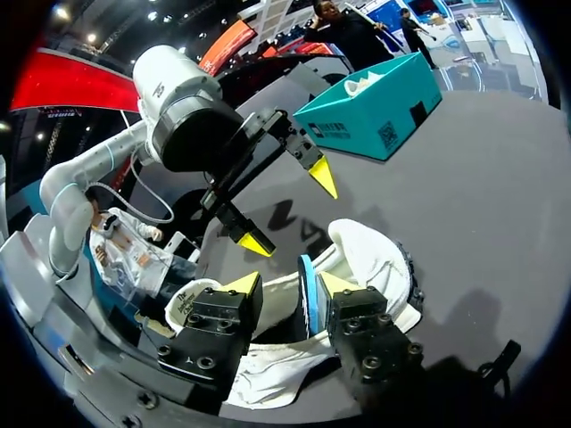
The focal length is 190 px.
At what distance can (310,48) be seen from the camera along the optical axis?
12.899 feet

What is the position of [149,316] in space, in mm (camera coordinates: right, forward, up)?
(-1373, 1268, -1096)

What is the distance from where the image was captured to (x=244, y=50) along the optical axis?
12.380 ft

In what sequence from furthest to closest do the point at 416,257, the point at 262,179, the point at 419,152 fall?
the point at 262,179, the point at 419,152, the point at 416,257

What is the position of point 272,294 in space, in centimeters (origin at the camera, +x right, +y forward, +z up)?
(-1.5, 17.3, -8.8)

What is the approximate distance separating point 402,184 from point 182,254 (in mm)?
2457

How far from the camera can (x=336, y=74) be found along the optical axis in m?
2.239

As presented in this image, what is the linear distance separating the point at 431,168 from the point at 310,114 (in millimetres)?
340

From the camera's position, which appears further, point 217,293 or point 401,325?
point 401,325

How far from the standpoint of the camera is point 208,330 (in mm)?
63

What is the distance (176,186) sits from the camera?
232.5cm

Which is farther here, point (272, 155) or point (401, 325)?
point (272, 155)

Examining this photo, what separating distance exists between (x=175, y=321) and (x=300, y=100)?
107.05 inches

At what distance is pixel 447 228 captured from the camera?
0.536 feet

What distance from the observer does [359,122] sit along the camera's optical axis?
30.6cm

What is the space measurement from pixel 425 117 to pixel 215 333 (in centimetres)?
50.4

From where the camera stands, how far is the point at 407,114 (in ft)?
0.993

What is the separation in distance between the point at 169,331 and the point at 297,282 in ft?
6.408

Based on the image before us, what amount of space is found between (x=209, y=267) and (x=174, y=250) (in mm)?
1871

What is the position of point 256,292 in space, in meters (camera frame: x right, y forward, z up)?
(-0.018, 0.100, -0.050)

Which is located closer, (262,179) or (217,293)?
(217,293)

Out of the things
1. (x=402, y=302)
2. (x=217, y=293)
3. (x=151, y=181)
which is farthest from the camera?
(x=151, y=181)

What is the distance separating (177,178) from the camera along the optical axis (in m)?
2.301
